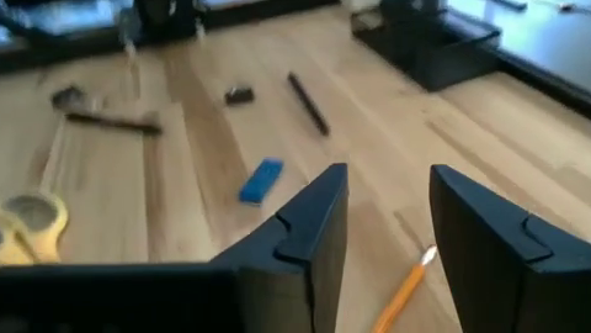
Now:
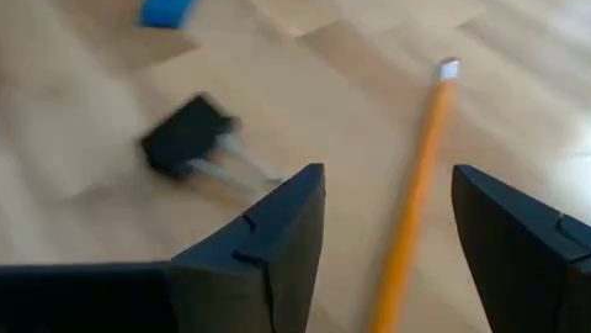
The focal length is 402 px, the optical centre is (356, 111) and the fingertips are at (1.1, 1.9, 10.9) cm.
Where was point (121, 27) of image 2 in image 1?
[226, 202]
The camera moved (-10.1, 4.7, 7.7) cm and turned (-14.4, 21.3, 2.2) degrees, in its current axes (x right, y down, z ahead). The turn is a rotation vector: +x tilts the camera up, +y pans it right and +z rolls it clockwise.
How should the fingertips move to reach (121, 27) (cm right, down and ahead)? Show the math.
Match in image 1: (226, 202)
Lens distortion: small
With the camera's turn undone = (226, 202) rotated by (14.4, -21.3, -2.2) degrees = (38, 116)
Parallax in y = 116 - 27 = 89 px
Pixels from centre = 116 - 111 = 5 px
Depth = (focal length * move down - pixels from centre * move ahead) / parallax = (402 * 4.7 - 5 * 7.7) / 89 = (1889.4 - 38.5) / 89 = 1850.9 / 89 = 20.8 cm
Right of the camera: about -12.3 cm
Down from the camera: about -4.4 cm
From the fingertips = (right, down, depth) - fingertips = (-12.3, -4.4, 20.8) - (1.1, 1.9, 10.9) = (-13.4, -6.3, 9.9) cm
Between the fingers? no
